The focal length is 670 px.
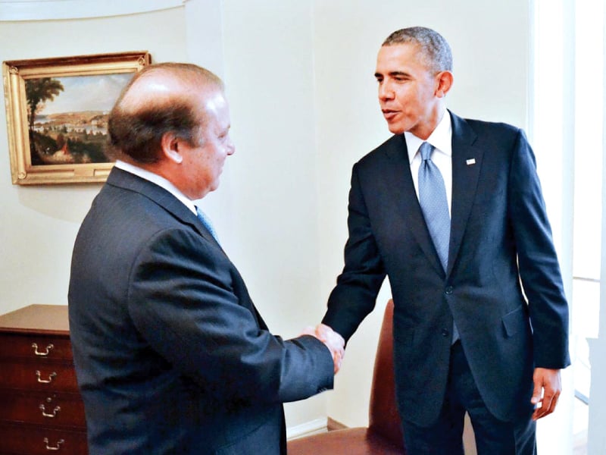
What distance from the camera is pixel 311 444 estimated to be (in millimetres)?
2904

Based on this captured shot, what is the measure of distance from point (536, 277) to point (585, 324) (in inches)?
33.9

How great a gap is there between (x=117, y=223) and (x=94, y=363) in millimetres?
342

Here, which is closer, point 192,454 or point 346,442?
point 192,454

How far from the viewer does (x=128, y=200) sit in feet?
5.23

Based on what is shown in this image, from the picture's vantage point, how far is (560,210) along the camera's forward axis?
273cm

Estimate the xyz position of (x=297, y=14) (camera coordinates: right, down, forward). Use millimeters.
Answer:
(-33, -1229, 3865)

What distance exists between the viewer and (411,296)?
7.06 feet

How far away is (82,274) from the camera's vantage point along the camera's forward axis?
1593 millimetres

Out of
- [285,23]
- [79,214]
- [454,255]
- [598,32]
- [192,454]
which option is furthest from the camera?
[79,214]

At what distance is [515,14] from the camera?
2.67m

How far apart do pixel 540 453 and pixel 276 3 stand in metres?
2.69

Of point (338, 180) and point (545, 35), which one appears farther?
point (338, 180)

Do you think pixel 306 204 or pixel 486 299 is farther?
pixel 306 204

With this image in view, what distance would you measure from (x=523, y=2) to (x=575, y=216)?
35.3 inches

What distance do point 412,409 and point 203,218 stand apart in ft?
3.21

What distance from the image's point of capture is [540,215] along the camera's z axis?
204cm

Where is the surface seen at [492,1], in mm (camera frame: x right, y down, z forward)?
(785, -935, 2764)

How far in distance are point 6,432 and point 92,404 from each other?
2731 millimetres

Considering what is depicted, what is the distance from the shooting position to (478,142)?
2111 mm

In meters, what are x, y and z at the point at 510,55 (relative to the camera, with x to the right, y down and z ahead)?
(0.84, -0.70, 2.72)

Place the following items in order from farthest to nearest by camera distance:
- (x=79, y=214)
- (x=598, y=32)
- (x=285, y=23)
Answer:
1. (x=79, y=214)
2. (x=285, y=23)
3. (x=598, y=32)

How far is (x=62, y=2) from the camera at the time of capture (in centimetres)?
454
